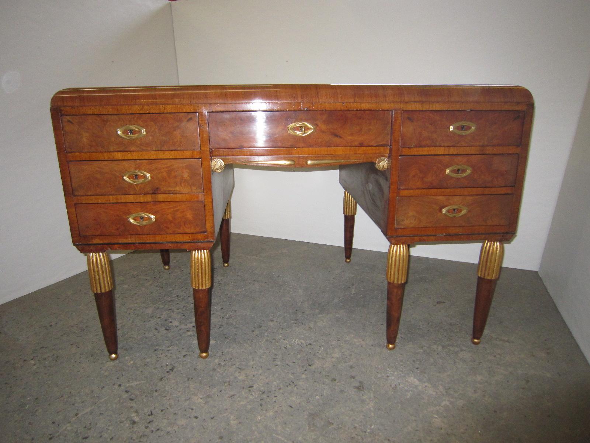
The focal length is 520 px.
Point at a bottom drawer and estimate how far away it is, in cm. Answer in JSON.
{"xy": [144, 220], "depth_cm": 159.3}
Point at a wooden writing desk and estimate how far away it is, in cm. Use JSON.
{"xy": [288, 127], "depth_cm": 153.1}
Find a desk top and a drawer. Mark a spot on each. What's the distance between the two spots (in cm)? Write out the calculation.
Desk top: pixel (288, 95), depth: about 150.5 cm
Drawer: pixel (314, 129), depth: about 153.5 cm
Difference across the image: about 12.0 cm
Depth difference = 153.5 - 150.5 = 3.0 cm
Distance = sqrt(difference across the image^2 + depth difference^2) = sqrt(12.0^2 + 3.0^2) = 12.4 cm
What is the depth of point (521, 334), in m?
1.883
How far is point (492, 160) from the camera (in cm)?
159.1
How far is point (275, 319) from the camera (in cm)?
200.0
